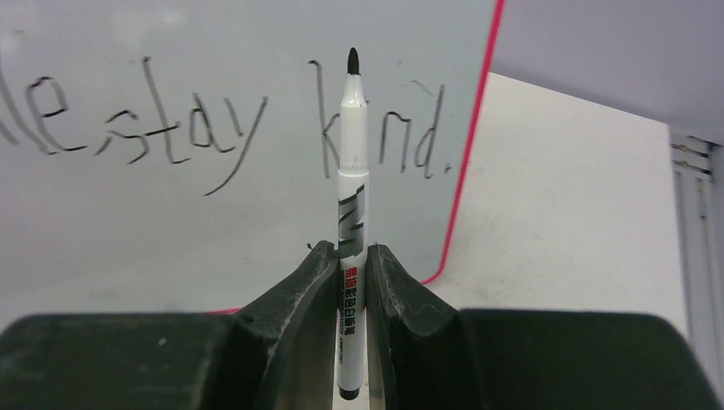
(1) How far does the point at [151, 219] sit from the point at [396, 211] in cm?
Solution: around 18.8 cm
(2) Which one is closer to the lens, the point at [151, 219] or the point at [180, 305], in this image?
Solution: the point at [151, 219]
(3) What's farther from the viewpoint: the point at [396, 211] or the point at [141, 122]?
Solution: the point at [396, 211]
(4) Distance of the point at [180, 305] relative to the point at [127, 118] in cm?
Solution: around 18.9 cm
(5) Would the point at [127, 118] be more than 40 cm from the camera in this shot?
Solution: no
